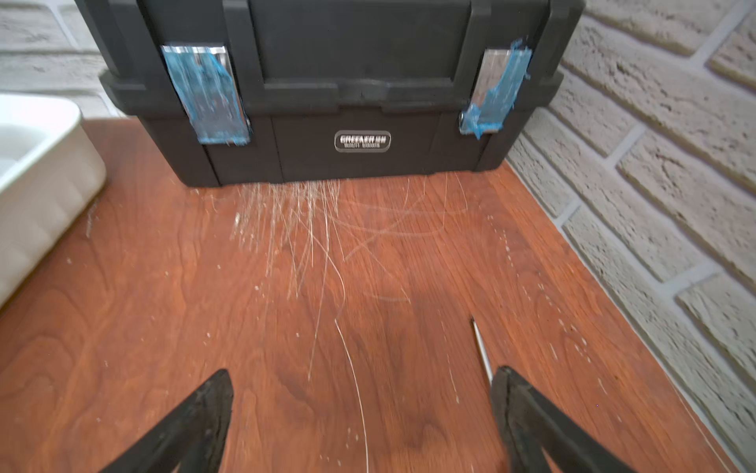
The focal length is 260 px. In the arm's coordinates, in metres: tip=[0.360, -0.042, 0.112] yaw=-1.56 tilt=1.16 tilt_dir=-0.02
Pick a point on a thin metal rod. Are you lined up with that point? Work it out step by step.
Thin metal rod: at (480, 348)
Spot straight below the gripper: (353, 423)
Gap right in the image: about 0.100 m
Gap up in the image: about 0.047 m
Image right, in the arm's axes = (cos(yaw), sin(yaw)) = (cos(-1.56), sin(-1.56)) = (0.011, -1.000)
Image up, in the arm's axes = (-sin(yaw), cos(yaw)) = (1.000, 0.011)
Move = gap right * image right + gap up * image up = 0.100 * (0.011, -1.000) + 0.047 * (1.000, 0.011) = (0.048, -0.099) m
Target = tip + move = (0.360, -0.042) + (0.048, -0.099) = (0.408, -0.141) m
Distance to move = sqrt(0.048^2 + (-0.099)^2) = 0.110 m
Lined up (within 0.02 m)? 0.110 >= 0.02, so no
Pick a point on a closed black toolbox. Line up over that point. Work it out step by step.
Closed black toolbox: at (348, 82)
Spot straight below the gripper: (353, 423)
Gap right in the image: about -0.017 m
Gap up in the image: about 0.209 m
Image right, in the arm's axes = (cos(yaw), sin(yaw)) = (cos(-1.56), sin(-1.56)) = (0.011, -1.000)
Image up, in the arm's axes = (-sin(yaw), cos(yaw)) = (1.000, 0.011)
Move = gap right * image right + gap up * image up = -0.017 * (0.011, -1.000) + 0.209 * (1.000, 0.011) = (0.209, 0.019) m
Target = tip + move = (0.360, -0.042) + (0.209, 0.019) = (0.569, -0.023) m
Distance to move = sqrt(0.209^2 + 0.019^2) = 0.210 m
Lined up before moving (within 0.02 m)? 0.210 >= 0.02, so no
